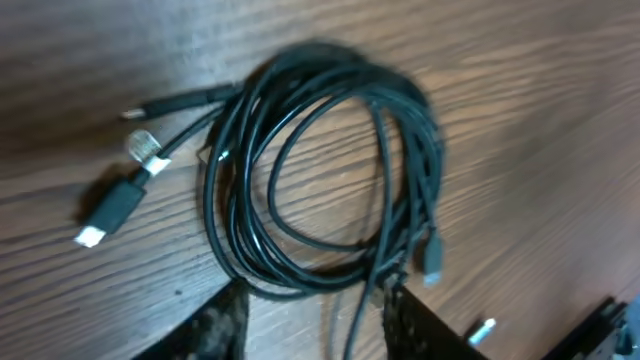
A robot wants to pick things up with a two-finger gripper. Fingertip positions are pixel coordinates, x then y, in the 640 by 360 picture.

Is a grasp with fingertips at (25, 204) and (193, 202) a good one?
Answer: No

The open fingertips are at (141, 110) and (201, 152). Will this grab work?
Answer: No

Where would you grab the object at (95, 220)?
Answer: [[82, 168], [165, 213]]

